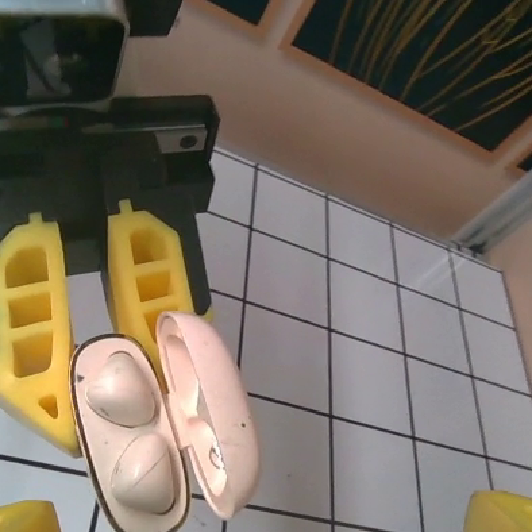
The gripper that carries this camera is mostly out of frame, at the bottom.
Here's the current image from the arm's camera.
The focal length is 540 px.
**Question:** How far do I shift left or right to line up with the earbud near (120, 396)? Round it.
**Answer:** Left: 0.03 m.

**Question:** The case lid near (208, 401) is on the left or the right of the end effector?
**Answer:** Left.

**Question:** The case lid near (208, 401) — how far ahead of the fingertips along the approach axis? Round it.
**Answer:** 0.04 m.

